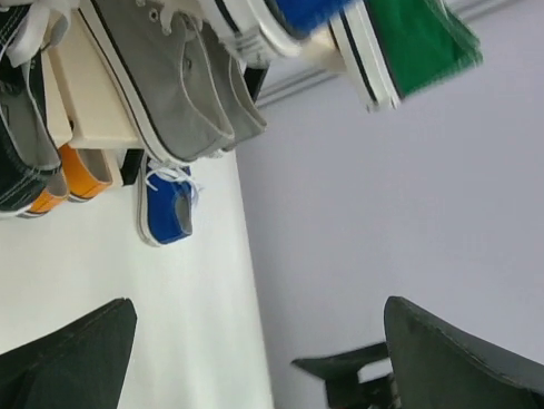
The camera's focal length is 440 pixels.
Prompt: Suppose the black shoe @ (2, 159) and the grey shoe @ (151, 48) swapped positions. From the camera's view, which side of the black shoe @ (2, 159) would the grey shoe @ (151, 48) sit on, right or left?
Response: left

Prompt: If I'm looking into the lens and want the grey shoe @ (151, 48) moved next to the green shoe @ (398, 37), do I move it to my right or left?
Response: left

Prompt: Looking at this photo, which side of the black shoe @ (2, 159) holds the green shoe @ (398, 37), right or left?
Response: right

Prompt: If the grey shoe @ (151, 48) were picked up and set down right beside the black shoe @ (2, 159), would it have moved mostly away from the camera or toward the camera?
Response: toward the camera

